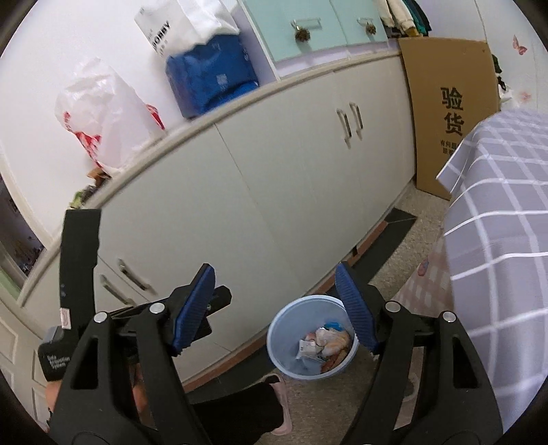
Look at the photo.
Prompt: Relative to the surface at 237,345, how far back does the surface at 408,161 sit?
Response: 223 millimeters.

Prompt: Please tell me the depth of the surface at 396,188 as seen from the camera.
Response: 914 millimeters.

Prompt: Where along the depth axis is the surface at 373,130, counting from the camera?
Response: 666 millimeters.

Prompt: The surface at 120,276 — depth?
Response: 375 millimeters.

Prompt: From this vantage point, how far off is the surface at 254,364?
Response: 681 millimeters.

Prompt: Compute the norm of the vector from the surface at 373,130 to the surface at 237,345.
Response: 955 millimeters.

